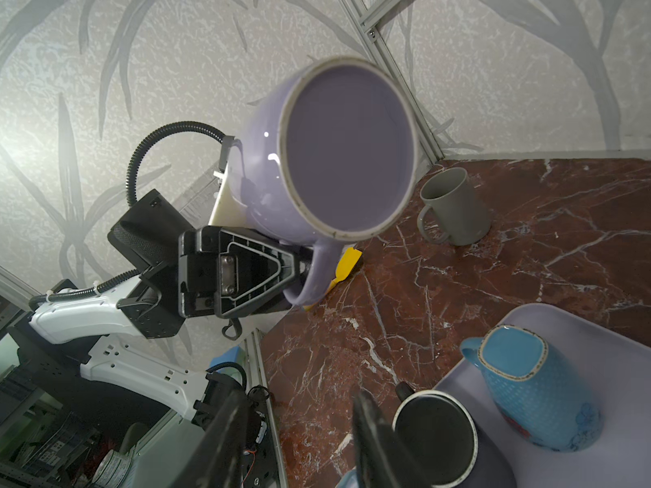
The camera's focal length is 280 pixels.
> Determine whether the gripper is lined up with the lavender mug to a tolerance of 0.04 m. Write 1 for yes and 0 for no.
0
